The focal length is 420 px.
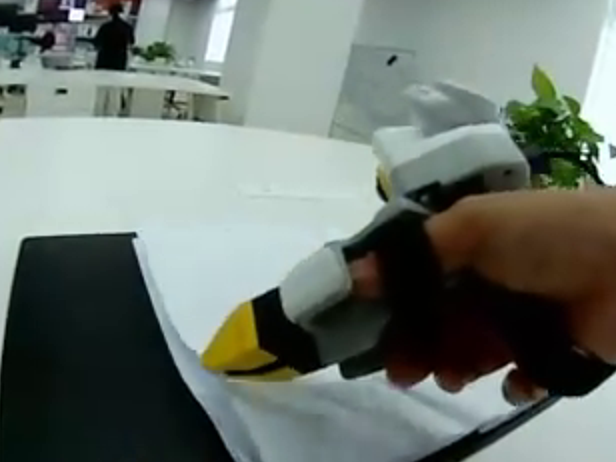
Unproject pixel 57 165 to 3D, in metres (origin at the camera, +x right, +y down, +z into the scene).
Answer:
(-0.372, -0.110, 0.546)

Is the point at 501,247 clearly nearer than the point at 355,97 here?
Yes

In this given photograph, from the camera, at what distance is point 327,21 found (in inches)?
110.93

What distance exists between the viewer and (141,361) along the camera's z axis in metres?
0.231

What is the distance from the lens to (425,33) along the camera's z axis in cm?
323.1

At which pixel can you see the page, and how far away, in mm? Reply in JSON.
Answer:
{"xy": [293, 407], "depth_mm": 221}

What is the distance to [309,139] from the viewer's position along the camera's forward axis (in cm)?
120.4

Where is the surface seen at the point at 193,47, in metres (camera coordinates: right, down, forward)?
(-1.928, -3.221, 6.581)

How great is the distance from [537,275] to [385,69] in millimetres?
3588

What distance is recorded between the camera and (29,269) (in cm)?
28.8

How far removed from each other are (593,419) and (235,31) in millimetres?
3332

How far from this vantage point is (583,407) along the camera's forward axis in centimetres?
28.1

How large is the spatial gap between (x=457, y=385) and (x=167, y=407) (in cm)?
15.3

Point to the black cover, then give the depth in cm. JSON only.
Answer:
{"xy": [73, 367], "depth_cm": 21.0}

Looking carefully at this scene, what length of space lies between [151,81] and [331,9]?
1.378 metres

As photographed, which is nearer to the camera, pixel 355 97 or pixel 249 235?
pixel 249 235

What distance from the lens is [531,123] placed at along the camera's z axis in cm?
89.5

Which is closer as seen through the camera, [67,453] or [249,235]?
[67,453]

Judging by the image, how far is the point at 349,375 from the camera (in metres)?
0.197
